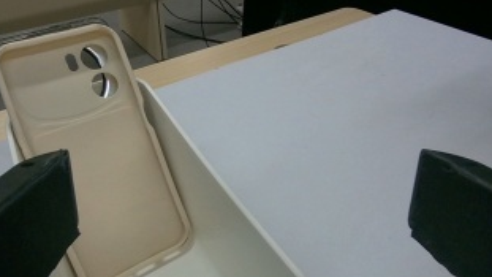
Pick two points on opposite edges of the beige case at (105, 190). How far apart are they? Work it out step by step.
True size ≈ 17.2 cm
Edges: (46, 35), (138, 276)
Apparent size = √((138 - 46)² + (276 - 35)²) = 258 px
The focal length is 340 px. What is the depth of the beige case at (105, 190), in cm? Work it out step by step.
Distance = focal length × true size / apparent size = 340 × 17.2 / 258 = 22.7 cm
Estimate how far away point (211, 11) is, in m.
2.249
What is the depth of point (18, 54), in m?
0.219
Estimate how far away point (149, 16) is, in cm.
175.1
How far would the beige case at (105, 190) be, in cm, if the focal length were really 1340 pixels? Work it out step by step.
Distance = focal length × true size / apparent size = 1340 × 17.2 / 258 = 89.3 cm
